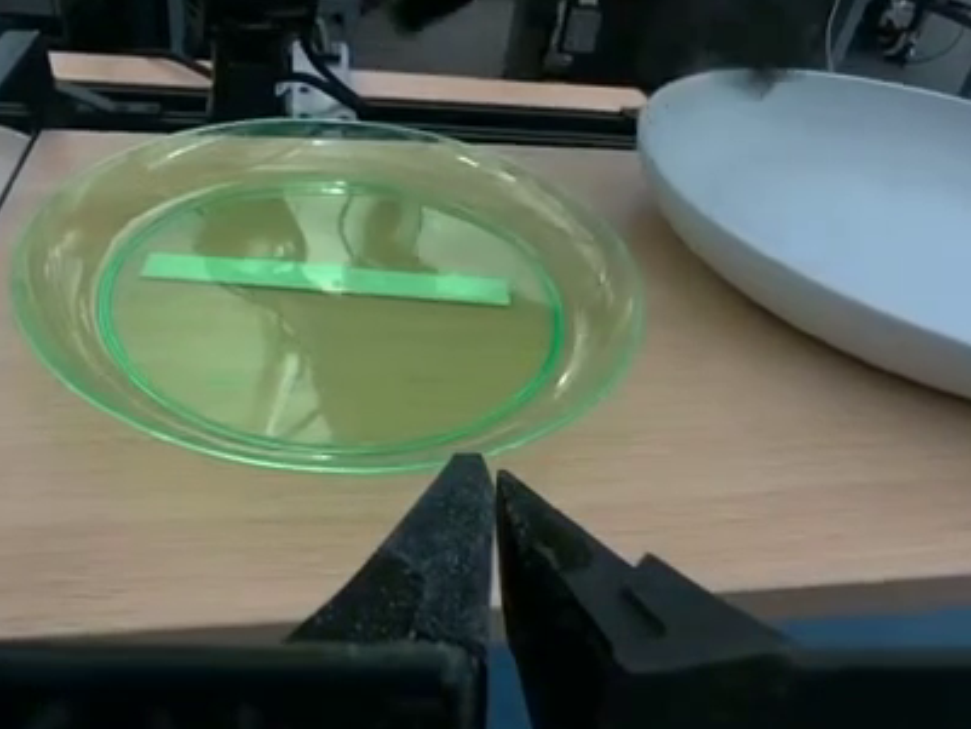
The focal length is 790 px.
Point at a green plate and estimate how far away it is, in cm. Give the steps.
Pixel: (328, 294)
Edges: (15, 296), (640, 296)
Span in pixels = 640 − 15 = 625 px
Actual span ≈ 16.3 cm
Distance from the camera = focal length × actual span / span in pixels = 790 × 16.3 / 625 = 20.6 cm
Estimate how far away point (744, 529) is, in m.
0.157
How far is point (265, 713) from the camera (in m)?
0.036
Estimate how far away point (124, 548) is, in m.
0.140
